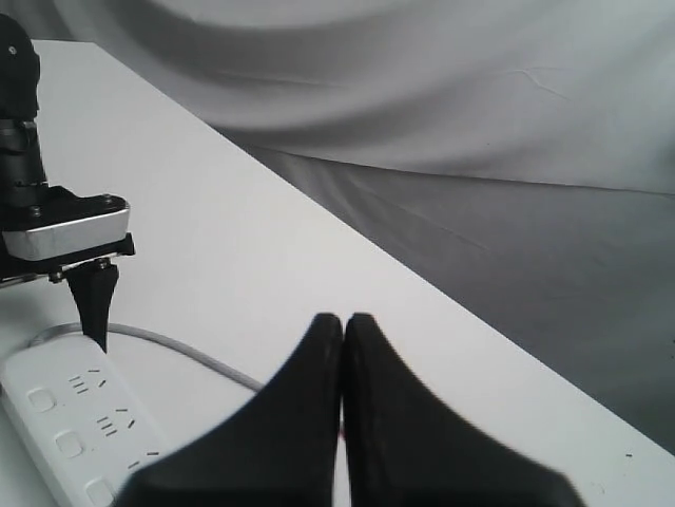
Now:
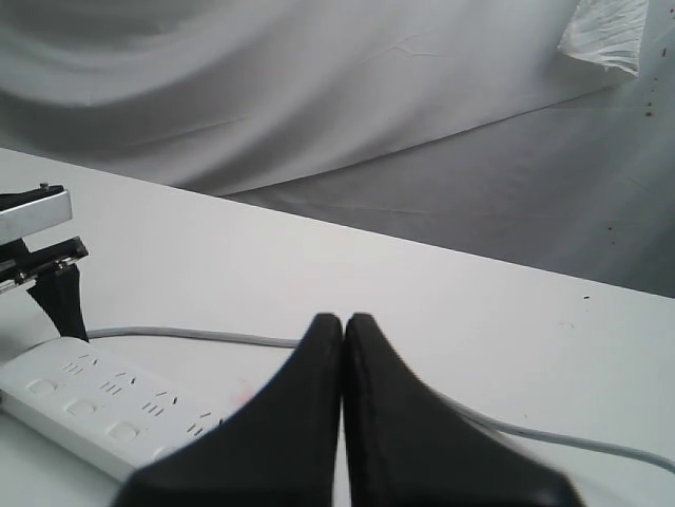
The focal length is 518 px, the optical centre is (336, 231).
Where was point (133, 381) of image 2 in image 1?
[131, 425]
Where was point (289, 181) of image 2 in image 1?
[362, 166]
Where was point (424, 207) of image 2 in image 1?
[488, 244]
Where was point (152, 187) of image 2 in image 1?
[225, 147]
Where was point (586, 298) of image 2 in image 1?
[629, 456]
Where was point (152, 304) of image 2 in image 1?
[182, 307]
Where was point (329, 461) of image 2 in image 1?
on the gripper
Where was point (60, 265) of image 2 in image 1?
[102, 264]
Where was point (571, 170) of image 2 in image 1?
[659, 268]
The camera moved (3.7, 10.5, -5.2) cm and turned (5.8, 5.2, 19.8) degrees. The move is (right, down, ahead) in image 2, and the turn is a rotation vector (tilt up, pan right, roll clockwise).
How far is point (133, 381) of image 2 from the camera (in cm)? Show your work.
Same point in image 1: (131, 425)
Lens distortion: small
With the camera's turn undone = (131, 425) rotated by (-5.8, -5.2, -19.8) degrees = (159, 568)
Disparity in y = 568 - 381 = 187 px
Pixels from centre = 568 - 231 = 337 px
Depth = (focal length · move down - pixels from centre · move ahead) / disparity = (518 · 10.5 - 337 · (-5.2)) / 187 = (5439 - (-1752.4)) / 187 = 7191.4 / 187 = 38.5 cm
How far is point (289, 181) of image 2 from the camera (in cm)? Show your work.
Same point in image 1: (362, 166)
Lens distortion: small
With the camera's turn undone = (362, 166) rotated by (-5.8, -5.2, -19.8) degrees = (301, 221)
Disparity in y = 221 - 181 = 40 px
Pixels from centre = 221 - 231 = -10 px
Depth = (focal length · move down - pixels from centre · move ahead) / disparity = (518 · 10.5 - (-10) · (-5.2)) / 40 = (5439 - 52) / 40 = 5387 / 40 = 134.7 cm
